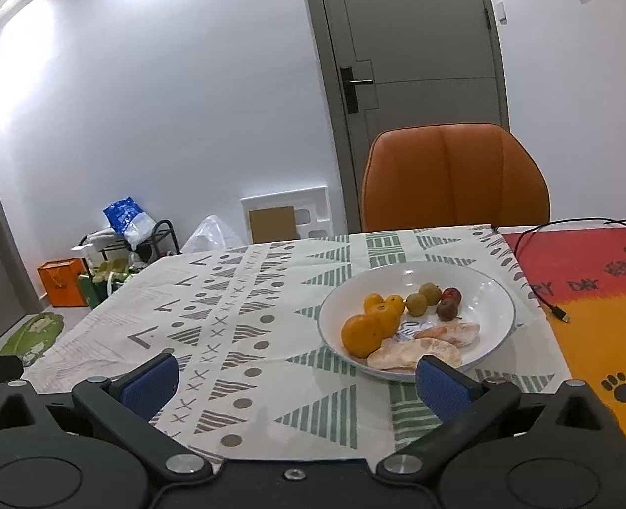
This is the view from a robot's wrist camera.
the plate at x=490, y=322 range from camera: 35.2 cm
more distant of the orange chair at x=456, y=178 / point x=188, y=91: Point x=188, y=91
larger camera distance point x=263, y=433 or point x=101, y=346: Point x=101, y=346
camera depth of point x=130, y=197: 204.8 cm
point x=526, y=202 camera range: 79.5 cm
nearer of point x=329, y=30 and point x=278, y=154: Point x=329, y=30
